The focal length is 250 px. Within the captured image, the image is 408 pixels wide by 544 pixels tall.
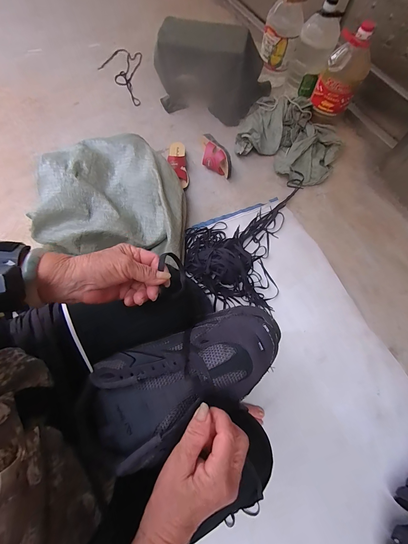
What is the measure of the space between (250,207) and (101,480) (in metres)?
0.897

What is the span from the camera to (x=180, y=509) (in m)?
0.218

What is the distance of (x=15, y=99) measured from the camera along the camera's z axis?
1.163 m

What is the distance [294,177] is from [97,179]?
0.735 m

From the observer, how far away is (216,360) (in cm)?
31.1

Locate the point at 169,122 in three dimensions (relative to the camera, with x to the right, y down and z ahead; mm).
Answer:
(-156, -676, 1139)

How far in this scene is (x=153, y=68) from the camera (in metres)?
1.244

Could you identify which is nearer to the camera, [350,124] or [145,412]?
[145,412]

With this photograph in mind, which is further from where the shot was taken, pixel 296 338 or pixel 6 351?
pixel 296 338

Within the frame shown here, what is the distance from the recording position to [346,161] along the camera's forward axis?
1.135 m

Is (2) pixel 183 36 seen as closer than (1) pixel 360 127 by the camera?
Yes

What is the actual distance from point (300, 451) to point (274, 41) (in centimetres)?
155.3

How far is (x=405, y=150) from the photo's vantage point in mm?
941

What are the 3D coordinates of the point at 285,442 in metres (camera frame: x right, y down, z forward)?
(0.222, 0.465, 0.686)

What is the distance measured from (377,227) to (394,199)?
0.168 meters

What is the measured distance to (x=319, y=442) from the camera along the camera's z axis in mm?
676

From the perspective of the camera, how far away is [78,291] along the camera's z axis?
28.3 centimetres

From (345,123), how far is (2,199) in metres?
1.533

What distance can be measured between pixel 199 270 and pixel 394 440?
28.33 inches

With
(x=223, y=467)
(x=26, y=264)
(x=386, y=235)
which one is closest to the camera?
(x=223, y=467)

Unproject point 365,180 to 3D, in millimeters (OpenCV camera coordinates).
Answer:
(696, -392, 1081)

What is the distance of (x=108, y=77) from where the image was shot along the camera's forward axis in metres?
1.253

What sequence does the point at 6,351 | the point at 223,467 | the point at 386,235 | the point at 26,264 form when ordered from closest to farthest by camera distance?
the point at 223,467 → the point at 26,264 → the point at 6,351 → the point at 386,235
